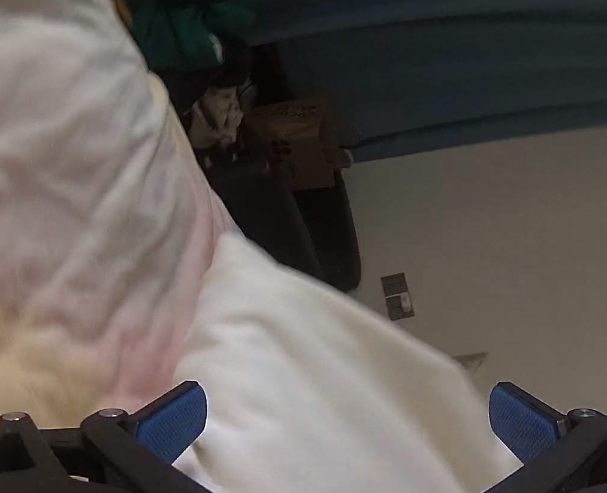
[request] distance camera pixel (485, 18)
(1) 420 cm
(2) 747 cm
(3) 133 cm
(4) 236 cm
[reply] 3
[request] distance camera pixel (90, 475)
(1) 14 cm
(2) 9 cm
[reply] 2
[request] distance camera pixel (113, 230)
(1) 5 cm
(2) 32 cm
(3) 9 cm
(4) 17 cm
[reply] 2
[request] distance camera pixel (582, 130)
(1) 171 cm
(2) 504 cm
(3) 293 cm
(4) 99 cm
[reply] 1
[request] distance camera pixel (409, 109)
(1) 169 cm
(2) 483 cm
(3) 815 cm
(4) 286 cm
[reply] 1
